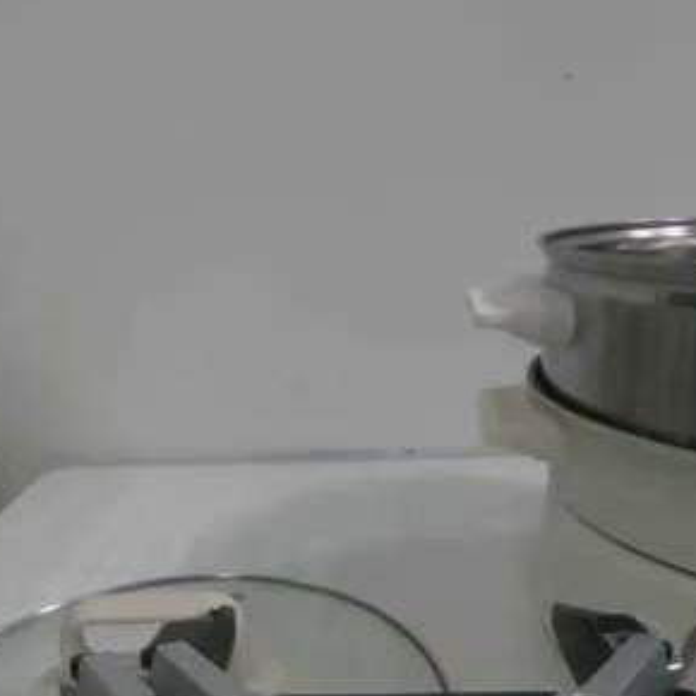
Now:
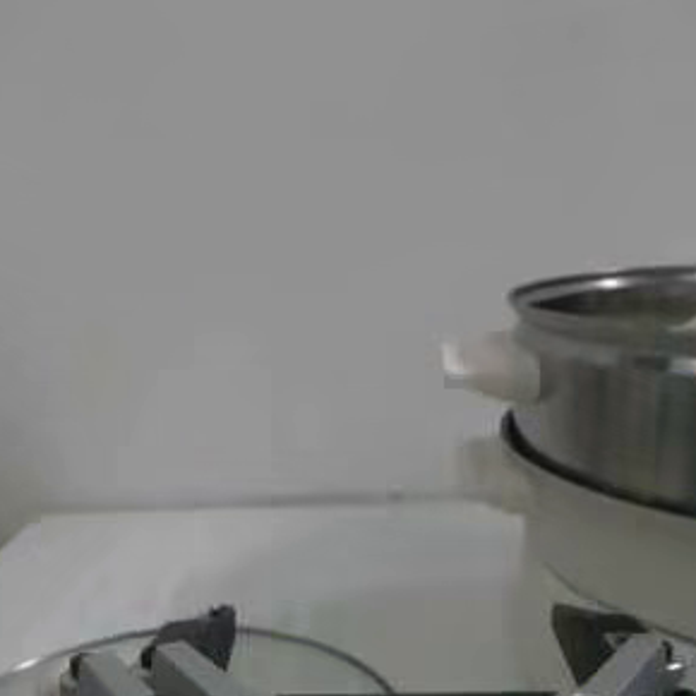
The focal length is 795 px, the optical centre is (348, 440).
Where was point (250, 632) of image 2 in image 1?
[268, 582]
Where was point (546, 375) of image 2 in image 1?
[579, 315]
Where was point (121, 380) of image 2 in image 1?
[133, 332]
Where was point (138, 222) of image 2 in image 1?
[152, 169]
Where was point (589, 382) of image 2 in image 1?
[623, 322]
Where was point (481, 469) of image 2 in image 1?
[506, 415]
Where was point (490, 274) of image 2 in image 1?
[510, 228]
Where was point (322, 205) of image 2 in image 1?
[340, 154]
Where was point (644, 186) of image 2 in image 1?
[669, 138]
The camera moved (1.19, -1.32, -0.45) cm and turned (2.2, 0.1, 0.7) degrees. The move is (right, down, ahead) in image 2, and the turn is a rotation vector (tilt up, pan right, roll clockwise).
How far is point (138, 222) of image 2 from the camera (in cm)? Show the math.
In image 1: (152, 169)
Lens distortion: small
Corrected for the turn = (152, 169) rotated by (-2.2, -0.1, -0.7) degrees = (150, 205)
Disparity in y = 205 − 222 = -17 px
Pixels from centre = 205 − 440 = -235 px
Depth = (focal length × move down − pixels from centre × move ahead) ÷ disparity = (795 × (-1.32) − (-235) × (-0.45)) ÷ (-17) = (-1049.4 − 105.75) ÷ (-17) = -1155.15 ÷ (-17) = 68.0 cm
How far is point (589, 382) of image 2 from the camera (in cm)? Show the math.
In image 1: (623, 322)
Lens distortion: small
Corrected for the turn = (623, 322) rotated by (-2.2, -0.1, -0.7) degrees = (619, 350)
Disparity in y = 350 − 382 = -32 px
Pixels from centre = 350 − 440 = -90 px
Depth = (focal length × move down − pixels from centre × move ahead) ÷ disparity = (795 × (-1.32) − (-90) × (-0.45)) ÷ (-32) = (-1049.4 − 40.5) ÷ (-32) = -1089.9 ÷ (-32) = 34.1 cm
